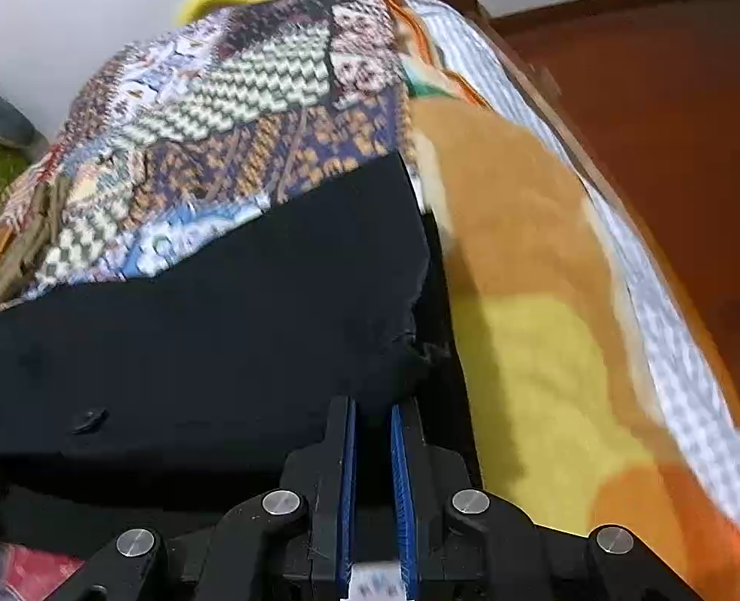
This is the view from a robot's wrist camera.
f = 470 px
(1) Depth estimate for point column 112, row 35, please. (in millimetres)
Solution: About 1249 mm
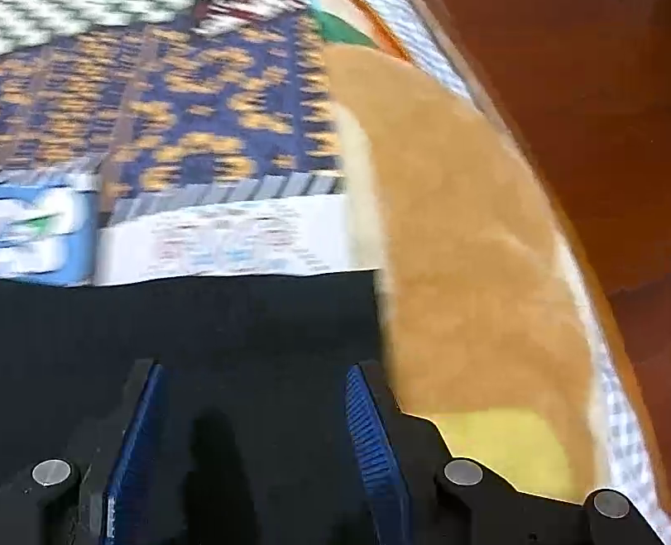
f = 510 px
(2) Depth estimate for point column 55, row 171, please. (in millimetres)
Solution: About 217 mm
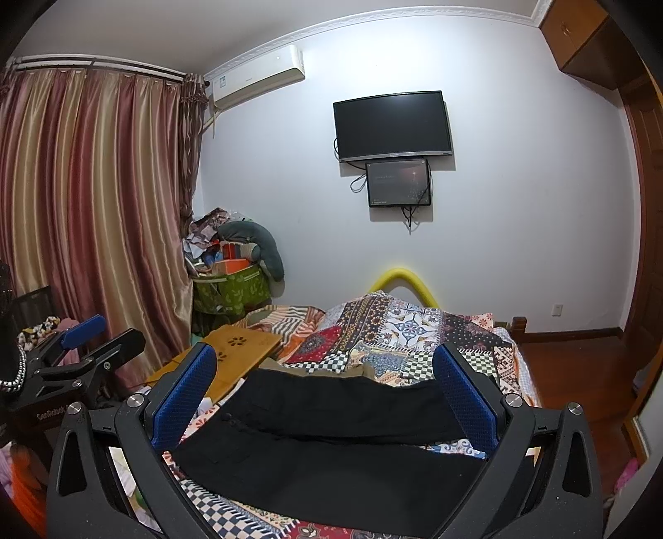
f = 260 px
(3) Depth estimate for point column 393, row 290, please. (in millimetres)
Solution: About 1705 mm
